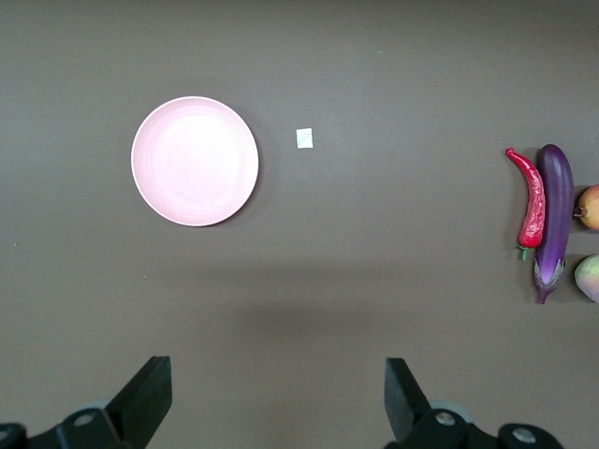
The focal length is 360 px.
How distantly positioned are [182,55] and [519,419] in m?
0.812

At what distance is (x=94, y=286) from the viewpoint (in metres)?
0.603

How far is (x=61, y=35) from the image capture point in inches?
22.21

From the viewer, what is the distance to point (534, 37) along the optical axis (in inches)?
21.65

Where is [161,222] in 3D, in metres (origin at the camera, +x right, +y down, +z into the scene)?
(-0.230, -0.011, 0.590)

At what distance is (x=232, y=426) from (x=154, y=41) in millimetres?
645

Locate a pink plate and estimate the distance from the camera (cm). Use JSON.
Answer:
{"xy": [194, 161], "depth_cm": 57.5}

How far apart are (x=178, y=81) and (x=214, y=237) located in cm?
25.2

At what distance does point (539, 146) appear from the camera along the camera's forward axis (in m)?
0.567

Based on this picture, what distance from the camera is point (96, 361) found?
61.6cm

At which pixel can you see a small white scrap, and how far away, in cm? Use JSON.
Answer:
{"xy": [303, 139], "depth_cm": 57.3}

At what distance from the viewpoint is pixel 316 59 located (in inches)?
22.05

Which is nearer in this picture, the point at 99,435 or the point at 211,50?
the point at 99,435

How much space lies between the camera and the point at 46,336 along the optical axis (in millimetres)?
614

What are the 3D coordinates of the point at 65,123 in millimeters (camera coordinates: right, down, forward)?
(-381, -170, 577)

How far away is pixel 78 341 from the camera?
0.614m

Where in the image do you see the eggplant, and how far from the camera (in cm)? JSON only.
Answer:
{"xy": [553, 213], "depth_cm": 54.7}

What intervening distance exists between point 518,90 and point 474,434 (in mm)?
605

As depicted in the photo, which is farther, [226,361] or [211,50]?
[226,361]
